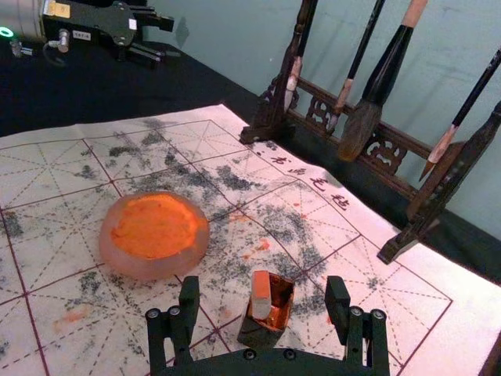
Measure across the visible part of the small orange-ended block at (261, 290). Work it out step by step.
True size ≈ 2.8 cm
Edge pixels: (261, 270), (261, 319)
Size in pixels = 319 − 270 = 49 px
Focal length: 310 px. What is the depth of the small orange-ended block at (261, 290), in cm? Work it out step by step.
Distance = focal length × true size ÷ size in pixels = 310 × 2.8 ÷ 49 = 17.7 cm
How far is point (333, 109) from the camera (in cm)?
36.5
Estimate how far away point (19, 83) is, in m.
0.47
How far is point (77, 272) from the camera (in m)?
0.24
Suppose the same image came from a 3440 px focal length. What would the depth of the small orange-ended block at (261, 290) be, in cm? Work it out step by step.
Distance = focal length × true size ÷ size in pixels = 3440 × 2.8 ÷ 49 = 196.6 cm
